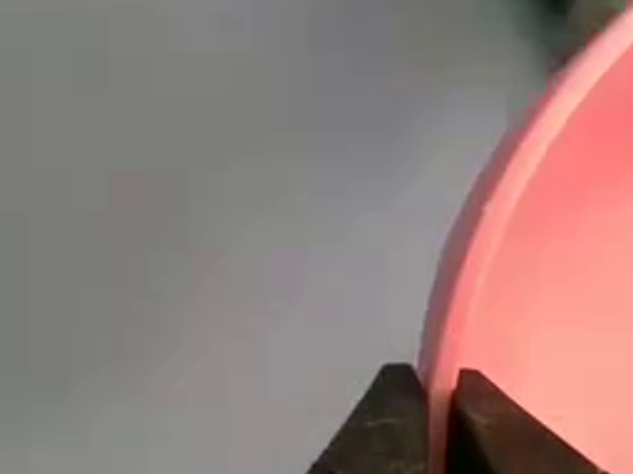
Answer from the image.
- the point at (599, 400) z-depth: 14.1 centimeters.
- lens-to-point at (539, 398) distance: 13.5 centimeters.
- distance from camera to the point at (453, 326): 9.5 centimeters.
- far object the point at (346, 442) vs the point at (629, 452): The point at (629, 452).
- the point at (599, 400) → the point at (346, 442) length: 7.7 centimeters.
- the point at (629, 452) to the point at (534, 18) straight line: 39.5 centimeters.
